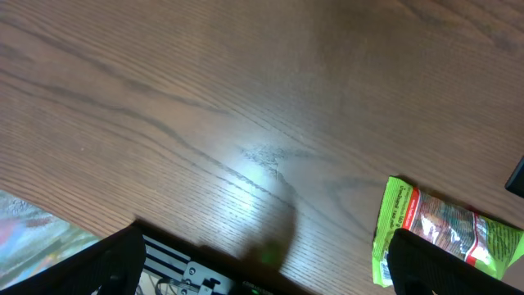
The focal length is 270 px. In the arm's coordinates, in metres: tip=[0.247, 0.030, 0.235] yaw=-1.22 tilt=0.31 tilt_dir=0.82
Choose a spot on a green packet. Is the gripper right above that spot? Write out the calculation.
Green packet: at (485, 242)
Spot straight below the gripper: (290, 139)
Error right in the image ~ 0.219 m
Error up in the image ~ -0.100 m
Image right, in the arm's axes = (cos(yaw), sin(yaw)) = (cos(-1.22), sin(-1.22)) = (0.344, -0.939)
Image up, in the arm's axes = (-sin(yaw), cos(yaw)) = (0.939, 0.344)
Move = error right * image right + error up * image up = 0.219 * (0.344, -0.939) + (-0.100) * (0.939, 0.344) = (-0.019, -0.240) m
Target = tip + move = (0.247, 0.030) + (-0.019, -0.240) = (0.228, -0.210) m
Length of the move = sqrt((-0.019)**2 + (-0.240)**2) = 0.241 m
Lined up (within 0.02 m)? 0.241 >= 0.02, so no
